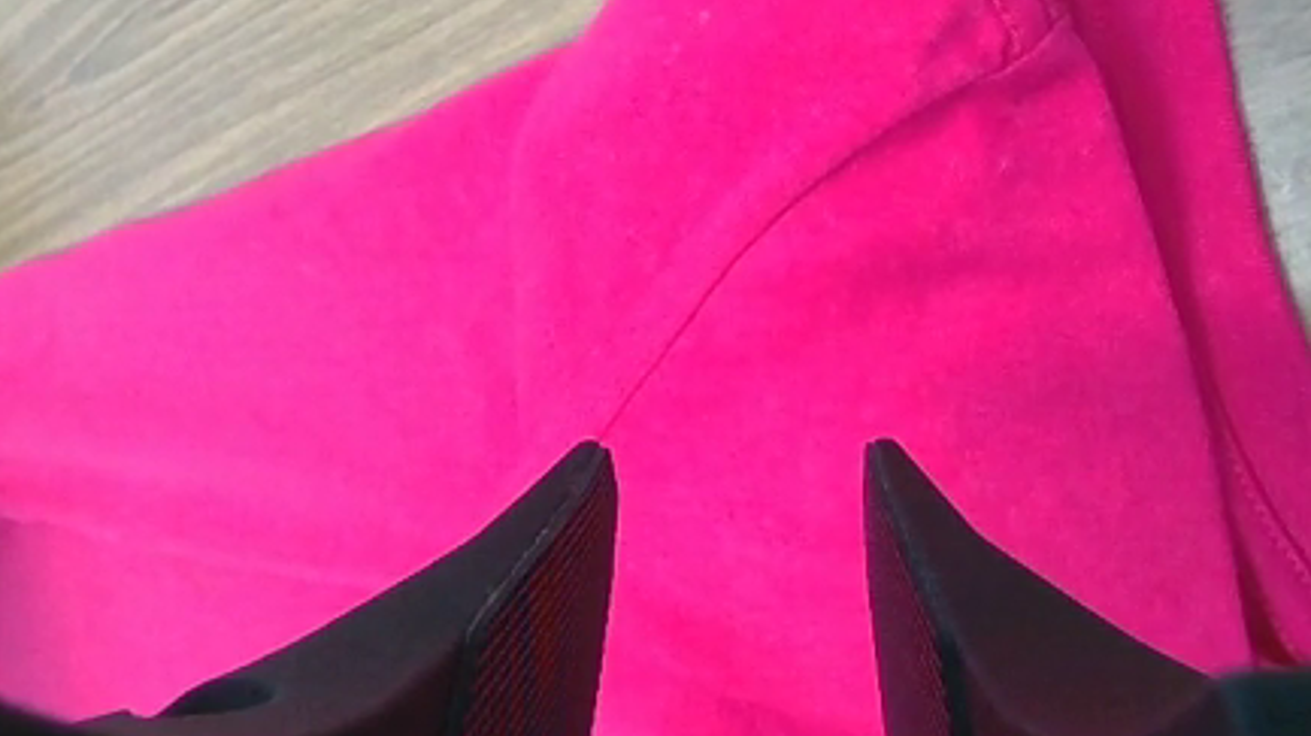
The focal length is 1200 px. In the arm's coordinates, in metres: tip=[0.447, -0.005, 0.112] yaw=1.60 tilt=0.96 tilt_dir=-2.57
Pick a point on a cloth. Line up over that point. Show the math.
Cloth: at (882, 159)
Where the gripper would land: (1033, 378)
Offset right in the image ≈ -0.024 m
Offset up in the image ≈ 0.040 m
Image right, in the arm's axes = (cos(yaw), sin(yaw)) = (cos(1.60), sin(1.60)) = (-0.029, 1.000)
Image up, in the arm's axes = (-sin(yaw), cos(yaw)) = (-1.000, -0.029)
Move = offset right × image right + offset up × image up = -0.024 × (-0.029, 1.000) + 0.040 × (-1.000, -0.029) = (-0.039, -0.025) m
Target = tip + move = (0.447, -0.005) + (-0.039, -0.025) = (0.408, -0.030) m
Distance to move = √((-0.039)² + (-0.025)²) = 0.046 m
Lined up before the move (within 0.02 m)? 0.046 ≥ 0.02, so no
